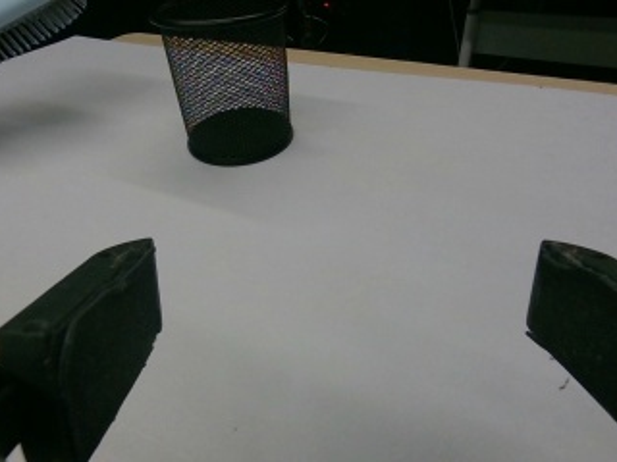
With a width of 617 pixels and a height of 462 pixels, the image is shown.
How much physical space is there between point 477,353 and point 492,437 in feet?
0.116

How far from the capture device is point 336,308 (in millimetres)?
201

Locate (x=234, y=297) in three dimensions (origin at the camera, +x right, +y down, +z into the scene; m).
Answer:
(-0.037, 0.033, 0.210)

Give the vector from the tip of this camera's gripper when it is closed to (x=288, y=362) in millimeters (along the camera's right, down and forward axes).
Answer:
(-17, 50, 68)

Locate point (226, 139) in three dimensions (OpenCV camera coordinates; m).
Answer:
(-0.057, -0.064, 0.292)

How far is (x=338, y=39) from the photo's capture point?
190.1cm

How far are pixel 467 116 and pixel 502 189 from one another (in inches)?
4.03

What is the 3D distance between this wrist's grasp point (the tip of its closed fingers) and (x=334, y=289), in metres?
0.100

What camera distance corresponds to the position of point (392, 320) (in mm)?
194

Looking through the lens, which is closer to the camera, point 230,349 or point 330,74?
point 230,349

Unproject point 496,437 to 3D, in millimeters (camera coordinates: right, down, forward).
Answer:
(68, 75, 152)

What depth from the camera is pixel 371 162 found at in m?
0.296

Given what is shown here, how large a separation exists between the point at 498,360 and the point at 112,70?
1.597 feet

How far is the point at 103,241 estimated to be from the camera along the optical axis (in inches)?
9.77

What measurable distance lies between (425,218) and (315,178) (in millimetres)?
80

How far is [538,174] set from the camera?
10.78 inches

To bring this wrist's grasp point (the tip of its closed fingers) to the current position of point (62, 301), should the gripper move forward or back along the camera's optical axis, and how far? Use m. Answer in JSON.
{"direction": "back", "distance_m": 0.051}

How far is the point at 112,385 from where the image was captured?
0.068 metres

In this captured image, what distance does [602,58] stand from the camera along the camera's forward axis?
4.478 ft

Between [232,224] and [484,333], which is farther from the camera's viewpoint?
[232,224]

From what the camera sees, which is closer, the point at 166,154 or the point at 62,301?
the point at 62,301

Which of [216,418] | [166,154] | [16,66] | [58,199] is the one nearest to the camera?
[216,418]

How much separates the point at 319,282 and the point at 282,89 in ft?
0.496

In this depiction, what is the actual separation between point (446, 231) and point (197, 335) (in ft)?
0.473

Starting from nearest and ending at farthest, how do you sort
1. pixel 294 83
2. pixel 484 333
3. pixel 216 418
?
1. pixel 216 418
2. pixel 484 333
3. pixel 294 83

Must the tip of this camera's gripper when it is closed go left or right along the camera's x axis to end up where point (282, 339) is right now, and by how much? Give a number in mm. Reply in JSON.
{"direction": "left", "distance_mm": 20}

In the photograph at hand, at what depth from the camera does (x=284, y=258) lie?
22.8cm
